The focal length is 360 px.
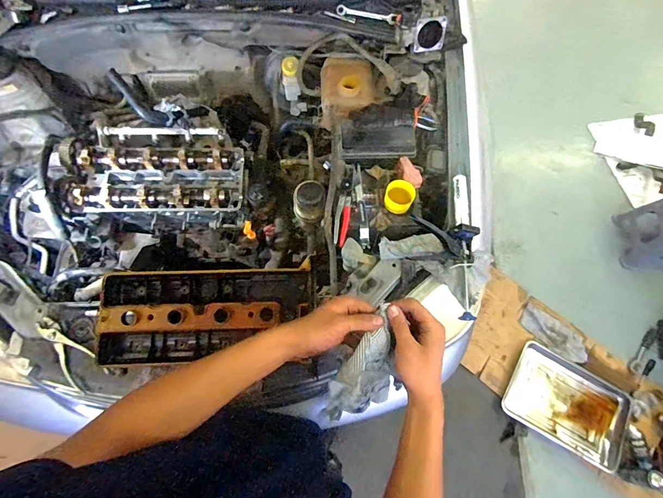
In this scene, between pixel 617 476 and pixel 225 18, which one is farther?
pixel 617 476

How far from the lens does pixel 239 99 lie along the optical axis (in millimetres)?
1287

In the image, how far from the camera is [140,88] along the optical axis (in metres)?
1.198

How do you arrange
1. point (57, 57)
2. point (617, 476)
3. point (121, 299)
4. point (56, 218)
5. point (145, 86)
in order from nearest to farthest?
point (121, 299) → point (56, 218) → point (57, 57) → point (145, 86) → point (617, 476)

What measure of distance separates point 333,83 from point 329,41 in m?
0.143

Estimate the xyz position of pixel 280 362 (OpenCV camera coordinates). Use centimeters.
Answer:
(-6.9, 15.3, 48.1)

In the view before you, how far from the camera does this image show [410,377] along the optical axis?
49.2 centimetres

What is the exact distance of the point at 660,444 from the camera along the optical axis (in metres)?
1.475

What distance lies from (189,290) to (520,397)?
4.855 ft

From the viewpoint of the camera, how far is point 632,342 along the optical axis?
1.884m

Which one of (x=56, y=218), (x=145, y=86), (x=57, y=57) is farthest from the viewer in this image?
(x=145, y=86)

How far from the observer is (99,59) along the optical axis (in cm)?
107.9

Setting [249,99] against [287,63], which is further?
[249,99]

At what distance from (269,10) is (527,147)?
1.782m

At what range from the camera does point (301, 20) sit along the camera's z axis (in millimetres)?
1010

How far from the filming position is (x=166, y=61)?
45.51 inches

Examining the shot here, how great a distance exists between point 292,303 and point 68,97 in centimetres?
97.2

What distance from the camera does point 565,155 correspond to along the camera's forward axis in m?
2.071

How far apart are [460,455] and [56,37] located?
2036 millimetres

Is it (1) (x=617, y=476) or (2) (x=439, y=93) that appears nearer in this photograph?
(2) (x=439, y=93)

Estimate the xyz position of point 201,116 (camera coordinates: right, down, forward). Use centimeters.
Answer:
(-39.3, -40.1, 107.9)

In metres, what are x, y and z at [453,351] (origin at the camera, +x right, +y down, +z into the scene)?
(0.332, 0.279, 0.969)

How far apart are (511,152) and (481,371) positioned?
1.361 meters
